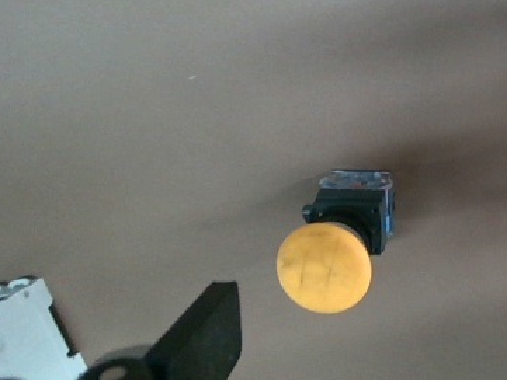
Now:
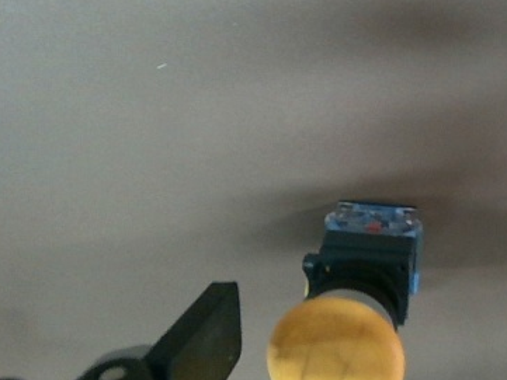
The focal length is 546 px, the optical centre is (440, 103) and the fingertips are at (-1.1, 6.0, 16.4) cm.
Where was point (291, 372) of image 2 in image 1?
[293, 276]
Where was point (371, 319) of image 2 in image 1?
[345, 235]
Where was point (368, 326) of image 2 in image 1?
[343, 240]
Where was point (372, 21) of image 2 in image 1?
[346, 33]
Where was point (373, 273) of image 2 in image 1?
[353, 214]
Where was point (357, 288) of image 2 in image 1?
[339, 221]
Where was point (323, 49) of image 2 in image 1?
[310, 56]
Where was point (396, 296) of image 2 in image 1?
[371, 231]
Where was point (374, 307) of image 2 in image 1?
[349, 231]
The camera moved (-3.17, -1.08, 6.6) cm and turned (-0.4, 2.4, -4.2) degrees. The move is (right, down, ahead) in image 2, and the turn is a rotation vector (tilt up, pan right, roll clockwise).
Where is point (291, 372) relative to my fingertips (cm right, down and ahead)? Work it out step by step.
Same point in image 1: (293, 276)
Lens distortion: small
With the camera's turn undone = (293, 276) rotated by (0.4, -2.4, 4.2) degrees = (256, 262)
Shift in y = 262 - 372 = -110 px
Pixels from centre = 262 - 103 = 159 px
Depth = (focal length · move down - pixels from centre · move ahead) / shift = (546 · (-1.08) - 159 · 6.6) / (-110) = (-589.68 - 1049.4) / (-110) = -1639.08 / (-110) = 14.9 cm
Right of the camera = (x - centre x) · depth / focal length = (291 - 440) · 14.9 / 546 = -4.1 cm
Down from the camera = (y - centre y) · depth / focal length = (372 - 103) · 14.9 / 546 = 7.3 cm
From the fingertips = (right, down, depth) - fingertips = (-4.1, 7.3, 14.9) - (-1.1, 6.0, 16.4) = (-3.0, 1.3, -1.5) cm
Between the fingers? maybe
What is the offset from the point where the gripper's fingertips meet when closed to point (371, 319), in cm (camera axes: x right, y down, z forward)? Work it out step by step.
Same point in image 1: (345, 235)
Lens distortion: small
With the camera's turn undone = (345, 235) rotated by (0.4, -2.4, 4.2) degrees = (312, 224)
Shift in y = 224 - 319 = -95 px
Pixels from centre = 224 - 103 = 121 px
Depth = (focal length · move down - pixels from centre · move ahead) / shift = (546 · (-1.08) - 121 · 6.6) / (-95) = (-589.68 - 798.6) / (-95) = -1388.28 / (-95) = 14.6 cm
Right of the camera = (x - centre x) · depth / focal length = (371 - 440) · 14.6 / 546 = -1.8 cm
Down from the camera = (y - centre y) · depth / focal length = (319 - 103) · 14.6 / 546 = 5.8 cm
From the fingertips = (right, down, depth) - fingertips = (-1.8, 5.8, 14.6) - (-1.1, 6.0, 16.4) = (-0.7, -0.2, -1.8) cm
Between the fingers? yes
